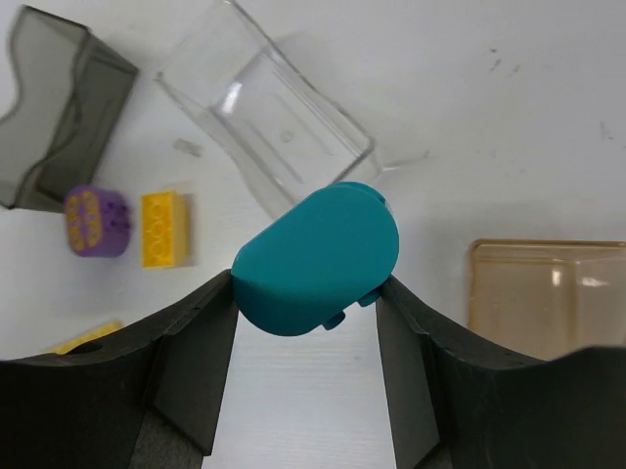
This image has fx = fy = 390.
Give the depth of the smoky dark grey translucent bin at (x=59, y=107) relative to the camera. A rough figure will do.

That's 0.38m.

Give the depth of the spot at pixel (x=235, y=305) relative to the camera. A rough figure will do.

That's 0.14m.

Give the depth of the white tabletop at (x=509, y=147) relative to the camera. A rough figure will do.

That's 0.27m.

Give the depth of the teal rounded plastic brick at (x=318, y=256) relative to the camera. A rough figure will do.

That's 0.13m.

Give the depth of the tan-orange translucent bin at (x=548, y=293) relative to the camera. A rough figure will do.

That's 0.25m.

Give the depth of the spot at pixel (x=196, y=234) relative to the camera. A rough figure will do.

That's 0.33m.

